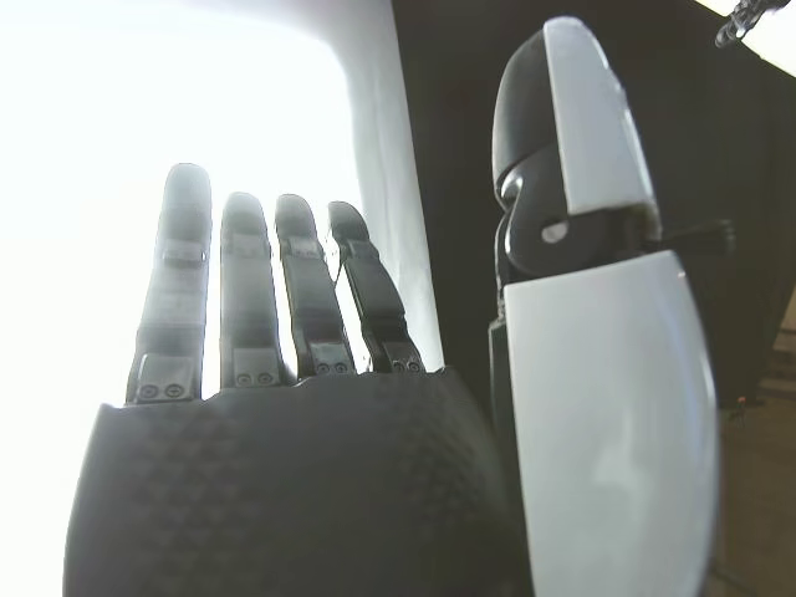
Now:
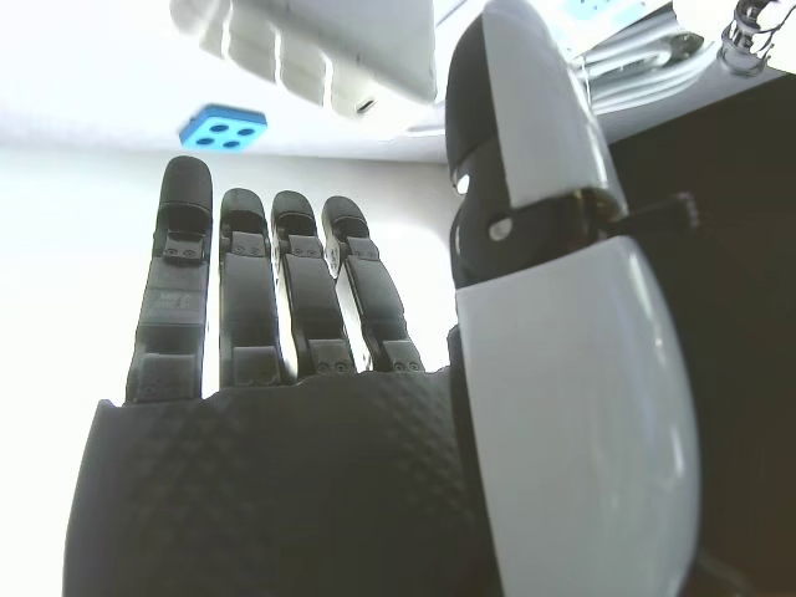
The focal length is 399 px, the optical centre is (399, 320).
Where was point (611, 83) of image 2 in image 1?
out of view
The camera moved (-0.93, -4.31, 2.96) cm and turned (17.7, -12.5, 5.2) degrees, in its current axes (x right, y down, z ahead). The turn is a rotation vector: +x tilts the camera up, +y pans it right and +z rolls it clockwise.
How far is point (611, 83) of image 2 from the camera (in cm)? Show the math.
Same point in image 1: out of view, so can't triangulate
Estimated depth ≈ 28.5 cm
